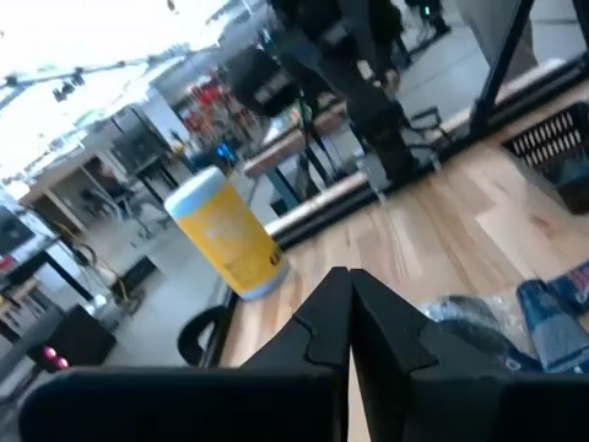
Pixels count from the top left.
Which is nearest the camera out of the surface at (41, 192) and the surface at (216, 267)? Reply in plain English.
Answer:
The nearer one is the surface at (216, 267).
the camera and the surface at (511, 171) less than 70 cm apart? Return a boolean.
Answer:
True
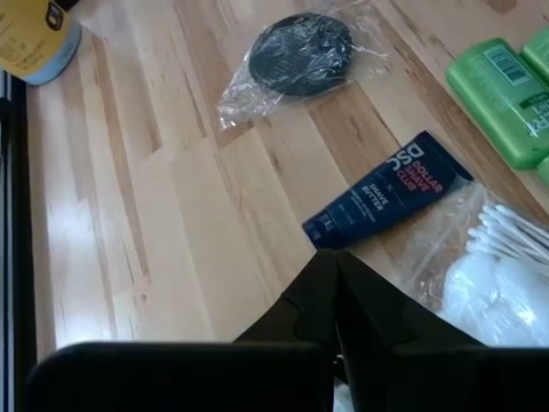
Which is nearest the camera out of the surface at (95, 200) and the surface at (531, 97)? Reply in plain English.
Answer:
The nearer one is the surface at (531, 97).
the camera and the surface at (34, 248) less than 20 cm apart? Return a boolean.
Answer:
False
